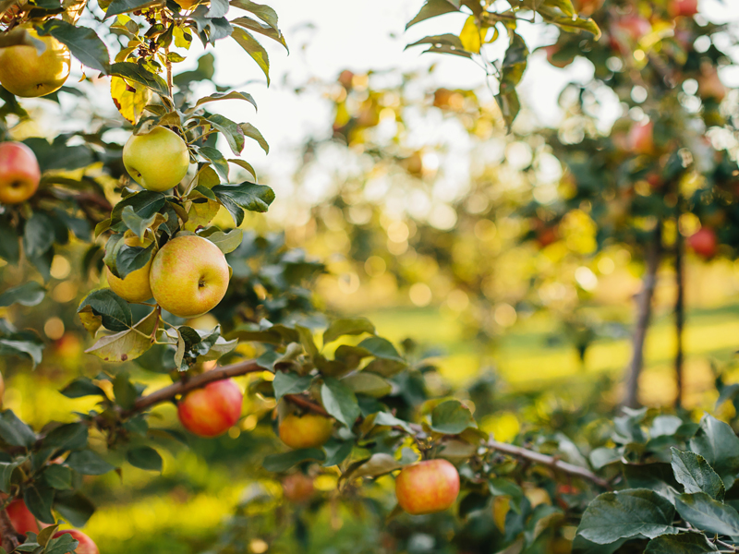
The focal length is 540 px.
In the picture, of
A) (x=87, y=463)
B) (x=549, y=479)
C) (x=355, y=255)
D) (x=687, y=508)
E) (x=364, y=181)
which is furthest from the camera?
(x=355, y=255)

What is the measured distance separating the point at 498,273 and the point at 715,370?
72.8 inches

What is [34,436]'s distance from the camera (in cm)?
92

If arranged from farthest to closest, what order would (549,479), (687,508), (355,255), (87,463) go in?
1. (355,255)
2. (549,479)
3. (87,463)
4. (687,508)

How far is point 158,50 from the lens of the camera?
0.67m

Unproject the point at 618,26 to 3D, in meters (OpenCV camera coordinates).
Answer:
(0.74, -0.74, 1.58)

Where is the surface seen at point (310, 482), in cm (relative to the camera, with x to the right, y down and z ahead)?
(-19, 67, 175)

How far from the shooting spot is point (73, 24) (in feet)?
2.15

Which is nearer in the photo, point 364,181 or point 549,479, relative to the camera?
point 549,479

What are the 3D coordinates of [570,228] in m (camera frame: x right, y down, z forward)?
(0.90, -0.22, 2.41)

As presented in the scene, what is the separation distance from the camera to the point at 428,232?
3.29 meters

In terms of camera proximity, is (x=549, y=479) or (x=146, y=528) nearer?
(x=549, y=479)

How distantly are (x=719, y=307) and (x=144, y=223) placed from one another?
9.94m

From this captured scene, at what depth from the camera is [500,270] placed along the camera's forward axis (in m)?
3.43

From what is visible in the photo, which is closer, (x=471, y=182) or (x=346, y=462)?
(x=346, y=462)

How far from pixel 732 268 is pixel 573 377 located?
3424 millimetres

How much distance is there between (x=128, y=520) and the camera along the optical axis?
9.09ft

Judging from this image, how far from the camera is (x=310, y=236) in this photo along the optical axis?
9.45ft

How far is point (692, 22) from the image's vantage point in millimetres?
1862

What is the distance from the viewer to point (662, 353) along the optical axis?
20.2 feet

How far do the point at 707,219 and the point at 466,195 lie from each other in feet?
5.42

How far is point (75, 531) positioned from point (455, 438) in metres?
0.64

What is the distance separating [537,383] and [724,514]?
182 inches
